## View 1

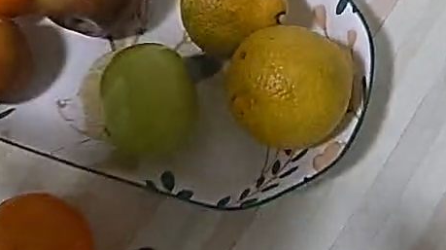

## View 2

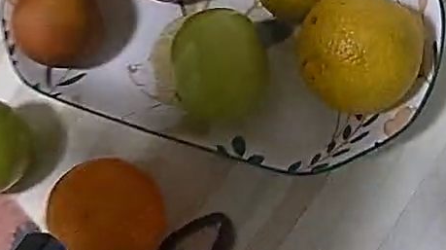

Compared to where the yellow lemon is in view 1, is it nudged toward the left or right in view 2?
right

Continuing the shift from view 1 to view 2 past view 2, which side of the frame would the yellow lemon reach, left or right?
right

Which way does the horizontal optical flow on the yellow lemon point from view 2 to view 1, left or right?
left

